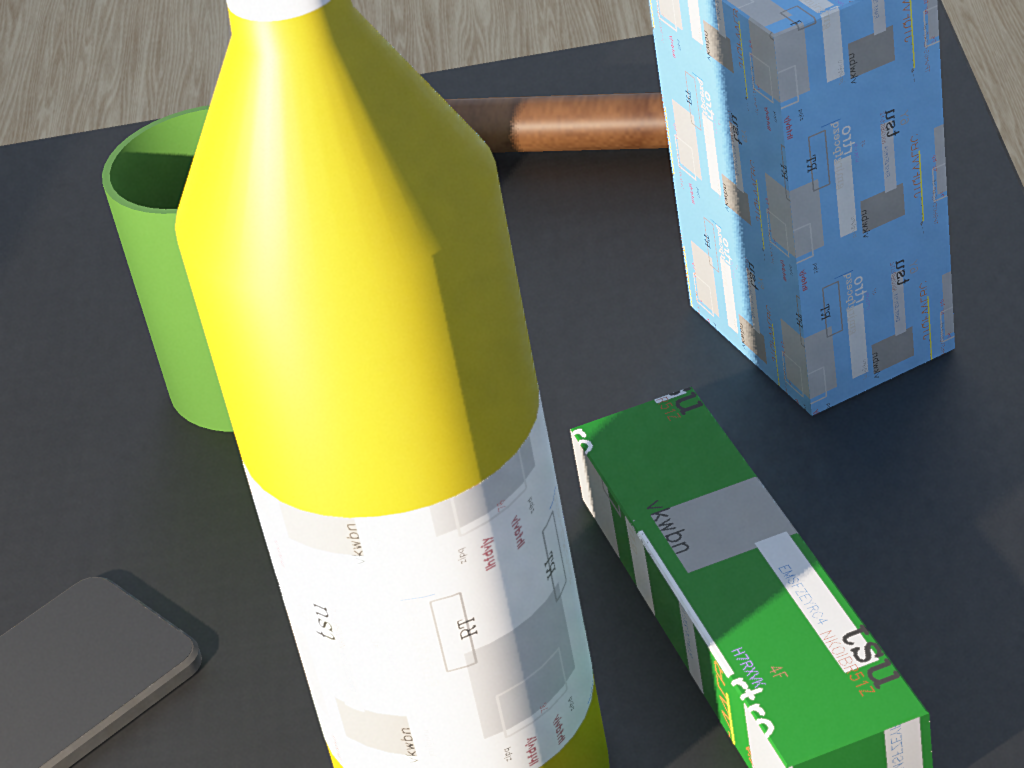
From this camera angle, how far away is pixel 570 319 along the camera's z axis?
37.91 inches

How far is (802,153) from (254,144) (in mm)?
283

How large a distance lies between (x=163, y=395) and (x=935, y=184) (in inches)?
12.89

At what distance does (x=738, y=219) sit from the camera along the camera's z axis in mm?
877

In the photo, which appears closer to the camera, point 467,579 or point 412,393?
point 412,393

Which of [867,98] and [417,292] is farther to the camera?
[867,98]

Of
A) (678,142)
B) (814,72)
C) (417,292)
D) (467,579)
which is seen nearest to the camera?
(417,292)

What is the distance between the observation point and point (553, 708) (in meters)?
0.71

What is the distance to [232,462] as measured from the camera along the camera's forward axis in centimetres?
92.4

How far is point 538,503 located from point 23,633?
0.26 metres

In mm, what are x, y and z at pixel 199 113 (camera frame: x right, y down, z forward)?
(-124, -108, 932)

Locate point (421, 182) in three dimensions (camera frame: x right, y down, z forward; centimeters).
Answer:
(-2.3, -5.2, 60.0)

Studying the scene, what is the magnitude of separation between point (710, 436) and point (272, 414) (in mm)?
246

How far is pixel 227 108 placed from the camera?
1.963ft

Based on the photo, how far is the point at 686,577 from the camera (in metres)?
0.78

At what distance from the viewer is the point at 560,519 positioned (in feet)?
2.29

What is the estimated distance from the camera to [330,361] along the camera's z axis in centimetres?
61.0

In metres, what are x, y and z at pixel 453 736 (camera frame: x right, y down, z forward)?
(-0.017, 0.105, 0.697)

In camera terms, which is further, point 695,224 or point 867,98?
point 695,224

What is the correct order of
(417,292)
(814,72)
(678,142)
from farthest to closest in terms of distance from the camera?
1. (678,142)
2. (814,72)
3. (417,292)

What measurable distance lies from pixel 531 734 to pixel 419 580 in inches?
3.08

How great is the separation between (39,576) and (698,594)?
0.27 meters

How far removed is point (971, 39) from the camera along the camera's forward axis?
2230 millimetres
